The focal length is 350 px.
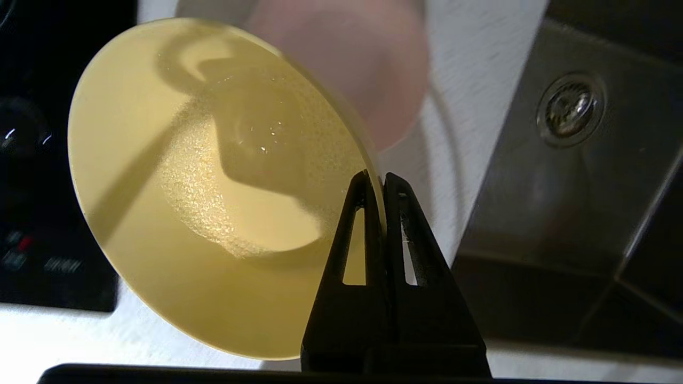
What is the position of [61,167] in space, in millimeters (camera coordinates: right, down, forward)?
(-205, -22, 249)

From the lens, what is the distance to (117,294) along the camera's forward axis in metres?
0.287

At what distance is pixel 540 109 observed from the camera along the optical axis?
563 mm

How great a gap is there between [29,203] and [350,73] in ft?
0.844

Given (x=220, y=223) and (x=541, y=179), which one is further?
(x=541, y=179)

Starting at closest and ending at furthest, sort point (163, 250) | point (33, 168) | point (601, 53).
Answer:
point (163, 250) < point (33, 168) < point (601, 53)

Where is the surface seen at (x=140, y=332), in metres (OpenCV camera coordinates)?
(-0.182, 0.121, 0.308)

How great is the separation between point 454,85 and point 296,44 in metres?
0.135

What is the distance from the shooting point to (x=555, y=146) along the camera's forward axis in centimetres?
58.9

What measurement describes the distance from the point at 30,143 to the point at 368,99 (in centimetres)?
24.7

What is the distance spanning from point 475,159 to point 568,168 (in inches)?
15.87

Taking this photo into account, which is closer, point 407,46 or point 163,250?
point 163,250

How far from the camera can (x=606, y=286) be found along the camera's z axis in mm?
635

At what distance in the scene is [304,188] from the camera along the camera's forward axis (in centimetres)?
19.6

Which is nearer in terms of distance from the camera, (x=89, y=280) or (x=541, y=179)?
(x=89, y=280)

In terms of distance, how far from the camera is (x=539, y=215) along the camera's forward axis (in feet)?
2.058

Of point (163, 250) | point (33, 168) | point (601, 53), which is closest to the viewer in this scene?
point (163, 250)

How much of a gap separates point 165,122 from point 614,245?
797mm

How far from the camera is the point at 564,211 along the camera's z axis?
63.1 cm

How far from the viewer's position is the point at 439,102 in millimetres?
293

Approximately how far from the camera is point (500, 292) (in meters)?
0.521

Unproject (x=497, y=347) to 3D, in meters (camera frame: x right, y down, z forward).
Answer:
(0.176, 0.172, 0.394)

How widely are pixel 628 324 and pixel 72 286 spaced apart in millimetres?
706
